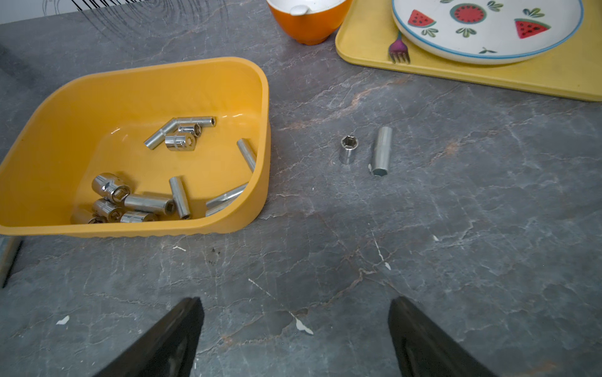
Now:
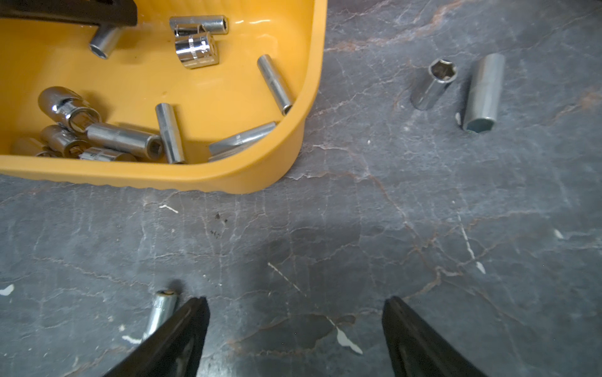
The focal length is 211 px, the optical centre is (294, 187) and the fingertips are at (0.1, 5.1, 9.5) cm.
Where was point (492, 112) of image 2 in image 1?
[385, 163]
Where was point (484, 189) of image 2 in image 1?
[388, 213]
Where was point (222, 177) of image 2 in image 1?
[215, 223]
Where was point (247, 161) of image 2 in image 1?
[230, 210]
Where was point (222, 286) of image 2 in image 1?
[217, 299]
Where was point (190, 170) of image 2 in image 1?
[195, 222]
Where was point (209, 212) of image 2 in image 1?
[207, 248]
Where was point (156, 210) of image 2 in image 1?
[170, 250]
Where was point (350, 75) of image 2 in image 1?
[299, 145]
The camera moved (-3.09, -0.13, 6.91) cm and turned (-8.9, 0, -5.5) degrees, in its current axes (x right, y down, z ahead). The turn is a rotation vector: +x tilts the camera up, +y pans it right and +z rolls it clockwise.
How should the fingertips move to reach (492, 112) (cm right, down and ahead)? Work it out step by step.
In image 1: (385, 163)
Lens distortion: small
Corrected for the turn = (385, 163) rotated by (8.9, 0, 5.5) degrees = (391, 138)
Shift in x = 391 - 492 = -101 px
Pixels from centre = 391 - 294 = 97 px
Depth = (focal length · move right - pixels from centre · move ahead) / shift = (211 · (-3.09) - 97 · 6.91) / (-101) = (-651.99 - 670.27) / (-101) = -1322.26 / (-101) = 13.1 cm
Right of the camera ≈ 12.4 cm
Down from the camera ≈ -4.4 cm
Offset = (right, down, depth) - fingertips = (12.4, -4.4, 13.1) - (0.1, 5.1, 9.5) = (12.3, -9.5, 3.6) cm
Between the fingers? no
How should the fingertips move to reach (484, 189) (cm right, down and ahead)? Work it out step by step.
In image 1: (388, 213)
Lens distortion: small
Corrected for the turn = (388, 213) rotated by (8.9, 0, 5.5) degrees = (386, 189)
Shift in x = 386 - 484 = -98 px
Pixels from centre = 386 - 294 = 92 px
Depth = (focal length · move right - pixels from centre · move ahead) / shift = (211 · (-3.09) - 92 · 6.91) / (-98) = (-651.99 - 635.72) / (-98) = -1287.71 / (-98) = 13.1 cm
Right of the camera = (x - centre x) · depth / focal length = (484 - 294) · 13.1 / 211 = 11.8 cm
Down from the camera = (y - centre y) · depth / focal length = (189 - 187) · 13.1 / 211 = 0.1 cm
Offset = (right, down, depth) - fingertips = (11.8, 0.1, 13.1) - (0.1, 5.1, 9.5) = (11.7, -5.0, 3.6) cm
Between the fingers? no
